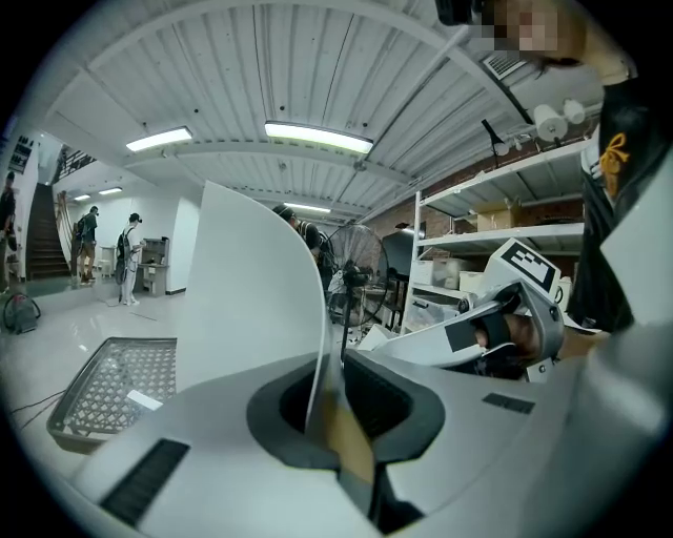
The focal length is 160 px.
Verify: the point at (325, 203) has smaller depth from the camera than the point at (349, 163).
No.

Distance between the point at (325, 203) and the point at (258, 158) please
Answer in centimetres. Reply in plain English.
Just about 228 cm.

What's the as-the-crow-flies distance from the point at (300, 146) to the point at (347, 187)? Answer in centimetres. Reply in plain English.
I get 161 cm.

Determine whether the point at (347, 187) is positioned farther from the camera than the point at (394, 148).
Yes.

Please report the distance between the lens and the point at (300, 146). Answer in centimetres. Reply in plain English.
Roughly 214 cm.

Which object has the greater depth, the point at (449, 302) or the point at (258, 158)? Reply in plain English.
The point at (258, 158) is farther.

